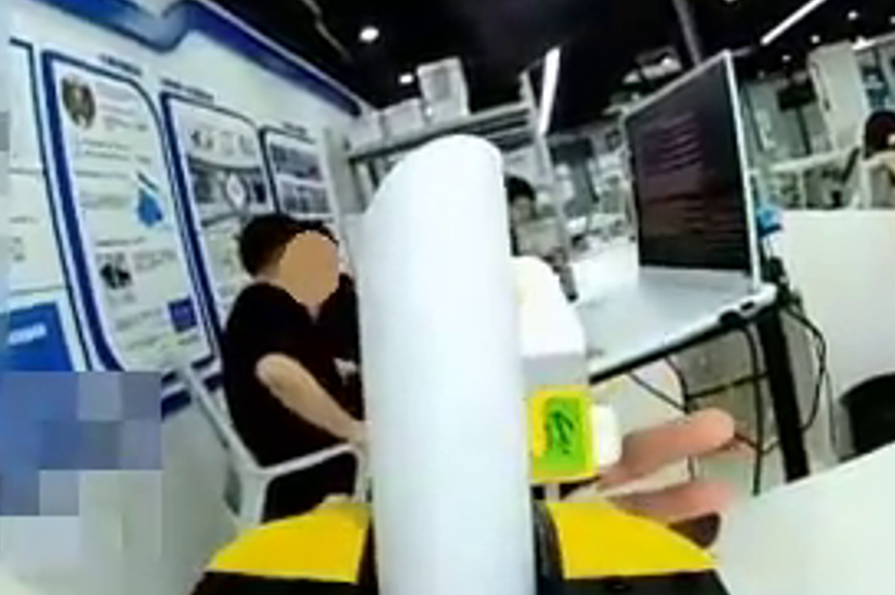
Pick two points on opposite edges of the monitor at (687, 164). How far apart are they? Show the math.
True size ≈ 22.2 cm
Opposite edges: (677, 79), (701, 269)
Size in the image = √((701 - 677)² + (269 - 79)²) = 192 px
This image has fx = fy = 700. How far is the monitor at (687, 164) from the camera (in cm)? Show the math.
Depth = focal length · true size / size in the image = 700 · 22.2 / 192 = 80.9 cm
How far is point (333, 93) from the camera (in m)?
5.076
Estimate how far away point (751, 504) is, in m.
0.500
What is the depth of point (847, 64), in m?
4.845
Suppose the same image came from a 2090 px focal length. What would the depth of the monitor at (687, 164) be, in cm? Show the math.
Depth = focal length · true size / size in the image = 2090 · 22.2 / 192 = 241.7 cm
